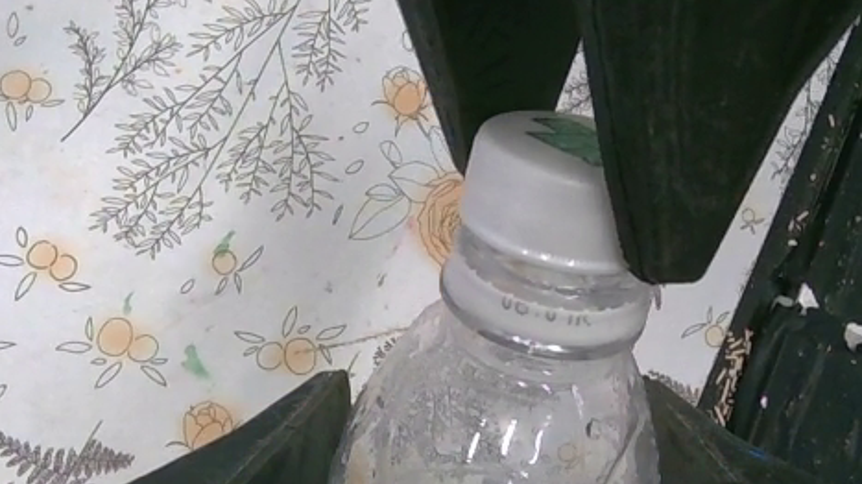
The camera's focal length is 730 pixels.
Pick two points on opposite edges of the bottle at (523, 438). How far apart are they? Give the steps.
Actual size ≈ 5.0 cm
Edge pixels: (354, 418), (656, 455)
Size in the image = sqrt((656 - 354)^2 + (455 - 418)^2) = 304 px
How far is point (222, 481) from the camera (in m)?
0.09
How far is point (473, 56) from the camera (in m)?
0.10
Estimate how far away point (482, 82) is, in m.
0.10
